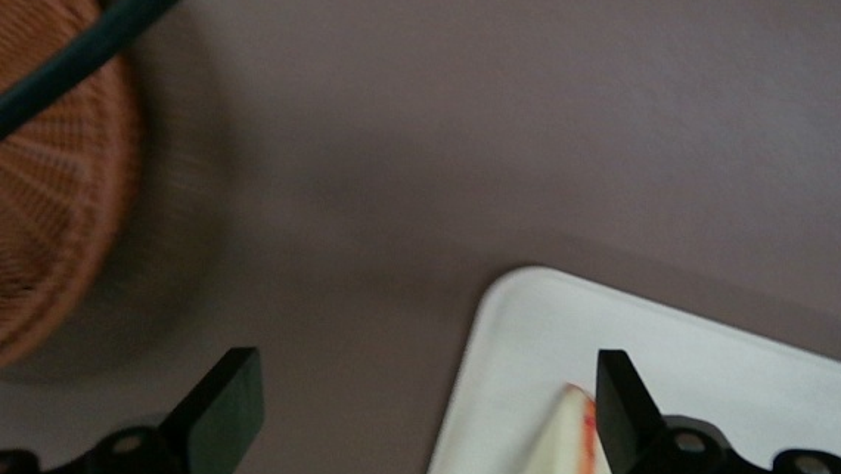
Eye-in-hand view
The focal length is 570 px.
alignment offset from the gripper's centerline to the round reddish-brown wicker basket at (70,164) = 23.0 centimetres left and 2.7 centimetres up
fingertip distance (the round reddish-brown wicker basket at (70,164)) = 29.7 centimetres
